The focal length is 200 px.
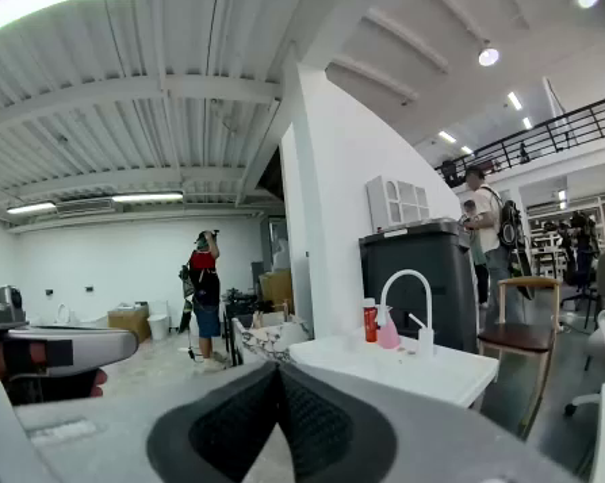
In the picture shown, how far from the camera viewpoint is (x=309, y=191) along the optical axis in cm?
127.9

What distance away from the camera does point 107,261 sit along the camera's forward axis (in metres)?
3.189

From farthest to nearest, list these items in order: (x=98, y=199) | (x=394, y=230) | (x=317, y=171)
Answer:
(x=98, y=199) → (x=317, y=171) → (x=394, y=230)

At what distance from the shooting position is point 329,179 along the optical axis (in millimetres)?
1231

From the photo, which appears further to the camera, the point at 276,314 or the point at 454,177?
the point at 454,177

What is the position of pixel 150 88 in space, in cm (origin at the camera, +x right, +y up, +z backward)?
(-119.5, 133.4, -124.3)

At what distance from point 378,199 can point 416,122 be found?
4950mm

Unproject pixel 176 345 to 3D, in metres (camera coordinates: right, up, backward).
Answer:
(-2.095, -1.742, -2.768)

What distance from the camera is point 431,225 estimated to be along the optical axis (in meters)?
0.928

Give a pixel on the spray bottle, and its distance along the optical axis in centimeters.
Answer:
(389, 333), 85.4 centimeters

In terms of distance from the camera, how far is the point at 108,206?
2908 millimetres

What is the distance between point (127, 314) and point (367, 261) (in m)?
4.128

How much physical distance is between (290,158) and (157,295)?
12.490 ft

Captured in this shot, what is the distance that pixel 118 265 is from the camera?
3.293 meters

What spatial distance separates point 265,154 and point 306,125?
4.830ft

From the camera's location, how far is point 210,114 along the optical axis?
6.520 ft

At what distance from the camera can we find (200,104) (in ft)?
5.960

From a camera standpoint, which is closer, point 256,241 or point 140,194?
point 140,194
